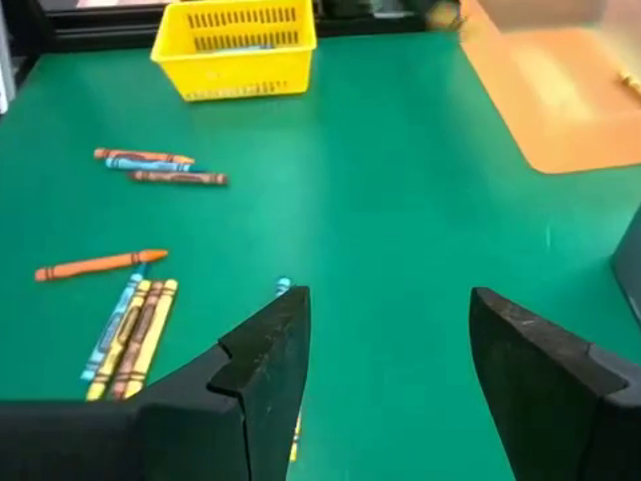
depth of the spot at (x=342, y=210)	14.2 in
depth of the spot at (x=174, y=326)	12.1 in
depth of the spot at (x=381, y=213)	14.0 in
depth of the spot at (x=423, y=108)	17.1 in
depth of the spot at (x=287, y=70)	17.0 in
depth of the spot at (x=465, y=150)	15.6 in
